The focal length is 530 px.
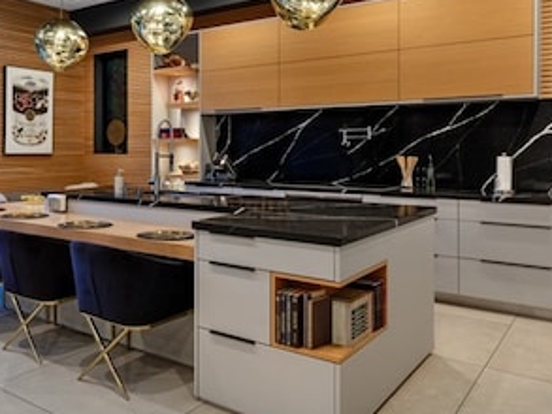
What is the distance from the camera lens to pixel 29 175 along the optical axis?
6112 millimetres

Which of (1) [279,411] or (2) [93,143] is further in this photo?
(2) [93,143]

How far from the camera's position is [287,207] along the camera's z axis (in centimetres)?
325

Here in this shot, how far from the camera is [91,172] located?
6915mm

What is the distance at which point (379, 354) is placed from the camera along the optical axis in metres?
2.77

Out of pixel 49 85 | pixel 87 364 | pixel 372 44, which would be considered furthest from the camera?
pixel 49 85

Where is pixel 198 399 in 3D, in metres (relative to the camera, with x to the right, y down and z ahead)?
(-0.40, 0.92, 2.70)

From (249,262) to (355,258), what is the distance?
445 millimetres

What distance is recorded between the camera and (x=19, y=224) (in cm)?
317

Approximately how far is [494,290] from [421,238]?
1.50 meters

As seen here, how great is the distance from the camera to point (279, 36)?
5.30 meters

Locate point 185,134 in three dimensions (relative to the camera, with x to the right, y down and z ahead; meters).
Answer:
(-1.10, -0.87, 6.25)

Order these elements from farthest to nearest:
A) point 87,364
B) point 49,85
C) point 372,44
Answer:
point 49,85 → point 372,44 → point 87,364

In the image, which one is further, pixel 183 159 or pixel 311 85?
pixel 183 159

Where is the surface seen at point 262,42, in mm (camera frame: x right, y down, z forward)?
(-153, -1692, 5393)

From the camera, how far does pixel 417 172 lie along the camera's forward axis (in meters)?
5.21

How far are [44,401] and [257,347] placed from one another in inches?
42.1

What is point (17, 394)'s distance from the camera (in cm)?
257

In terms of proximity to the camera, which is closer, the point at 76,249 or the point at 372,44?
the point at 76,249

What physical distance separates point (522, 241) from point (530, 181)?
0.74 m

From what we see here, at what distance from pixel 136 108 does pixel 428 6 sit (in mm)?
3478

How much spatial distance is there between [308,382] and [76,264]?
1.21 m

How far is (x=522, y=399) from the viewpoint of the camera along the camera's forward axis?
306 centimetres
